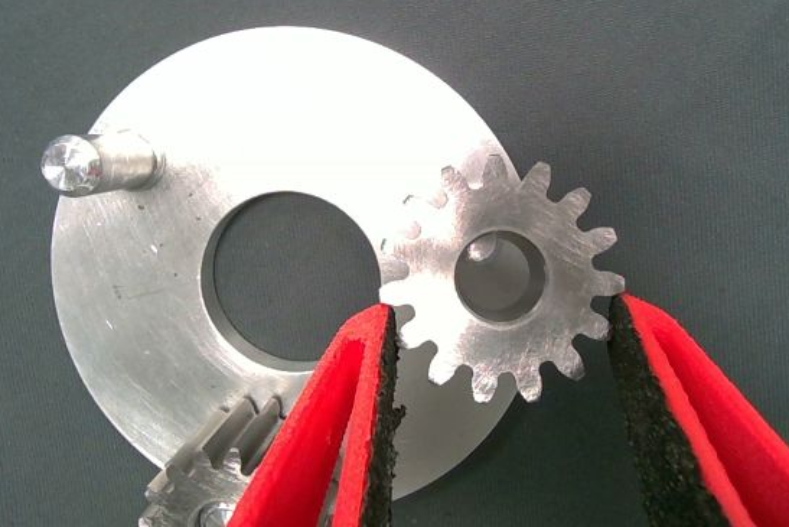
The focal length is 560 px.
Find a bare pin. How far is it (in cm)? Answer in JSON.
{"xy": [75, 163], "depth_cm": 12.2}
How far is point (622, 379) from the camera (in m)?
0.087
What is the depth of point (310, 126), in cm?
14.6
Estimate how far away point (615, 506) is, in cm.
16.0
